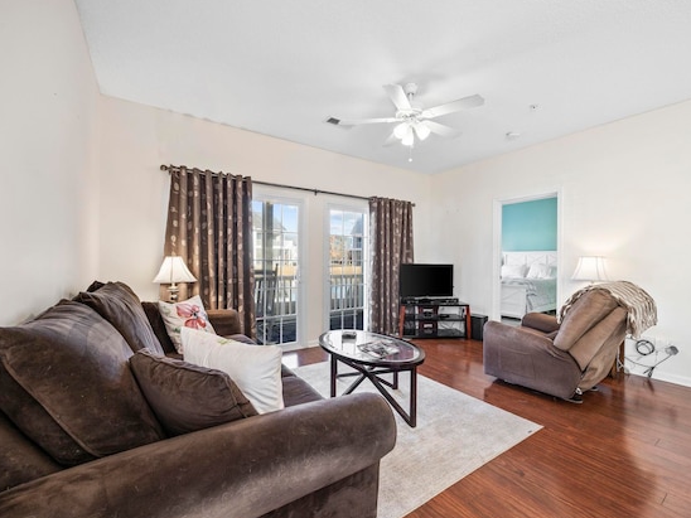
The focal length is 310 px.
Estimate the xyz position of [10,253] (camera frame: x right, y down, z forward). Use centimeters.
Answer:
(-115, -2, 114)

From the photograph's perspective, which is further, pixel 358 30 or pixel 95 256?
pixel 95 256

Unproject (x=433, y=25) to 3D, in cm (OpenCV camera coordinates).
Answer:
(58, -151, 200)

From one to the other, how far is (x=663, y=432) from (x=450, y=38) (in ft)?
10.0

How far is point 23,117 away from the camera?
1219 millimetres

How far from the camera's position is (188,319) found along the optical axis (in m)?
2.42

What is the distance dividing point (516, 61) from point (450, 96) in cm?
60

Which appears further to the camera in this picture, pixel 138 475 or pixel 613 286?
pixel 613 286

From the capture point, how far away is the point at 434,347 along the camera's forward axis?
4.13 meters

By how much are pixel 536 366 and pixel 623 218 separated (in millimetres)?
2052

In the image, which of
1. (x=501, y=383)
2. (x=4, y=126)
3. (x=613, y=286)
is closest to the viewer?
(x=4, y=126)

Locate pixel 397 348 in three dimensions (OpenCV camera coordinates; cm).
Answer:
(42, 70, 239)

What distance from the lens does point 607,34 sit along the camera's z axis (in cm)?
200

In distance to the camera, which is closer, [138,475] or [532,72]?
[138,475]

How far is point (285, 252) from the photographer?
13.5ft

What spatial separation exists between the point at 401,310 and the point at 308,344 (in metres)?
1.43

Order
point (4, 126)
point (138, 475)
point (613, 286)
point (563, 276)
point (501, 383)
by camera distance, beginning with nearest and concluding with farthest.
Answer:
point (138, 475), point (4, 126), point (613, 286), point (501, 383), point (563, 276)

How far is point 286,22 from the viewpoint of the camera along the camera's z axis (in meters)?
2.05

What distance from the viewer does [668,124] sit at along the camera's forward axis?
289cm

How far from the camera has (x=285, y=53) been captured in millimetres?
2346

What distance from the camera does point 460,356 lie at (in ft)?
12.2

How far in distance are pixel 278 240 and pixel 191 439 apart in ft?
11.0

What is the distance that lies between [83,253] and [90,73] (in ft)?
4.57
